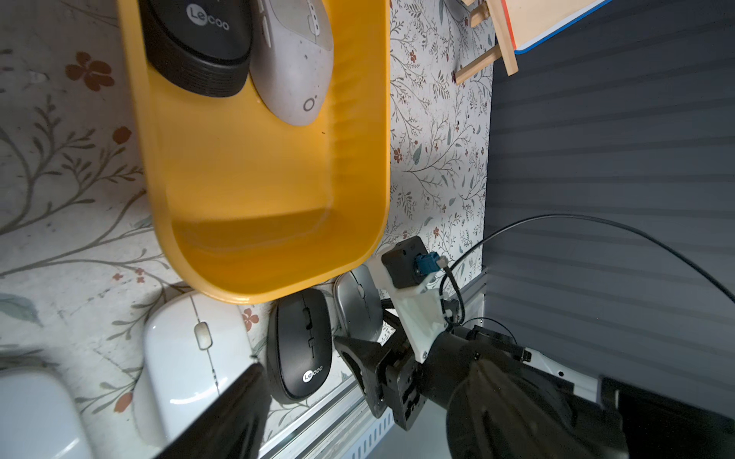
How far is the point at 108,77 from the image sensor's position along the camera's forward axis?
0.445ft

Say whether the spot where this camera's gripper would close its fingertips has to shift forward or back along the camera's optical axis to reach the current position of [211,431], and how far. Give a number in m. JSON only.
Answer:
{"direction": "back", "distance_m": 0.030}

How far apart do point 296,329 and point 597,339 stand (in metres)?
0.67

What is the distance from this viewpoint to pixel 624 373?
533 millimetres

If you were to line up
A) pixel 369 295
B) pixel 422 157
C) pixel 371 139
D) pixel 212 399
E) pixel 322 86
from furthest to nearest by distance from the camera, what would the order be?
1. pixel 422 157
2. pixel 369 295
3. pixel 371 139
4. pixel 322 86
5. pixel 212 399

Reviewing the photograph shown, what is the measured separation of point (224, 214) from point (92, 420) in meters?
0.13

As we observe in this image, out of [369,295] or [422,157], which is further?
[422,157]

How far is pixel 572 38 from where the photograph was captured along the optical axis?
519mm

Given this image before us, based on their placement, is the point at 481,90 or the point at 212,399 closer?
the point at 212,399

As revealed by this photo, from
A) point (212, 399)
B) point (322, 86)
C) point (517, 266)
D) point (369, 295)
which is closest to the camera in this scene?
point (212, 399)

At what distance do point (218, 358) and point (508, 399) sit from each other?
16.7cm

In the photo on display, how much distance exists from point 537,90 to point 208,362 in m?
0.72

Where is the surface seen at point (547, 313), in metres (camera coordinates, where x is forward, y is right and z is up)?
(0.610, 0.429, -0.186)

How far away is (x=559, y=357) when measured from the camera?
0.60 metres

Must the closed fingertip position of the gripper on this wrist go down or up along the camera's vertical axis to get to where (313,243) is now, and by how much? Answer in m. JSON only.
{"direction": "up", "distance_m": 0.040}

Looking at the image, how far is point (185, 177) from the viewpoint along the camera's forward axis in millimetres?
163

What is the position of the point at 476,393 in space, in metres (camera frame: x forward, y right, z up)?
(0.090, 0.039, -0.054)

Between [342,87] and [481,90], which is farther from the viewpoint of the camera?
[481,90]

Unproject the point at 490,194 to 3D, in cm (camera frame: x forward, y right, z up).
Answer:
(65.8, 31.8, 8.3)

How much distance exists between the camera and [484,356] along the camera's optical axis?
0.19 m

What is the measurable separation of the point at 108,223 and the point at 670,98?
2.514 feet

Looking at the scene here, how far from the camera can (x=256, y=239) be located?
0.20 meters

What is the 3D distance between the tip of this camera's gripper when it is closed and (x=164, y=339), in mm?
124

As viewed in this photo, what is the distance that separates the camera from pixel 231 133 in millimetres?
181

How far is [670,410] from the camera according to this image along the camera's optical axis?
13.5 centimetres

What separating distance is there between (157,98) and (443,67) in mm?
390

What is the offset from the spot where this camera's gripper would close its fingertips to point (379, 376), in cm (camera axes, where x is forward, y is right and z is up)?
(11.1, 1.1, -6.0)
